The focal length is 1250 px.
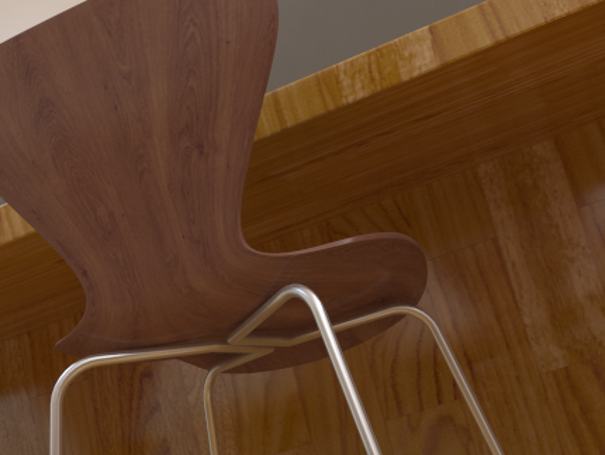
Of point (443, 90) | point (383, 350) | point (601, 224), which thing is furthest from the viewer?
point (383, 350)

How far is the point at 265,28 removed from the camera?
1.17 meters

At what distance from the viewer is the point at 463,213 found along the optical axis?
175cm

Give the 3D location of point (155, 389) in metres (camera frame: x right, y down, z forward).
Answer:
(-0.23, 0.25, 1.94)

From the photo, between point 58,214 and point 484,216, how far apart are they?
0.69 m

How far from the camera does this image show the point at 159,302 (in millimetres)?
1216

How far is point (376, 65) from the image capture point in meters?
1.33

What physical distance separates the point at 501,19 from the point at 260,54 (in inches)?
10.7

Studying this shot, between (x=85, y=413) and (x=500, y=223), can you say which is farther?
(x=85, y=413)

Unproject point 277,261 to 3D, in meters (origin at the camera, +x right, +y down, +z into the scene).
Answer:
(-0.02, 0.03, 1.17)

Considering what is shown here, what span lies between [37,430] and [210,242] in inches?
37.8

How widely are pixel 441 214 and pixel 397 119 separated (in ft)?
1.16

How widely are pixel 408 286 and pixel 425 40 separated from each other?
10.9 inches

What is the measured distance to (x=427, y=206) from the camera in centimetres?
177

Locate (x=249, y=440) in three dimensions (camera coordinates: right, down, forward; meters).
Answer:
(-0.08, 0.31, 1.86)

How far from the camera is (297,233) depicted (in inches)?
73.1

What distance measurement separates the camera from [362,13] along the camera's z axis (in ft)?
6.23

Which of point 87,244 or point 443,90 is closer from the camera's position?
point 87,244

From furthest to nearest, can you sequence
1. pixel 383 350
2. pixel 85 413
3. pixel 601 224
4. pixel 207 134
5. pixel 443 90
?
pixel 85 413 > pixel 383 350 > pixel 601 224 > pixel 443 90 > pixel 207 134

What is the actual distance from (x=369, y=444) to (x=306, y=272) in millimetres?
187

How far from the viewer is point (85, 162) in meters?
1.23

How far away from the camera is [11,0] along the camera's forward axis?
8750 mm
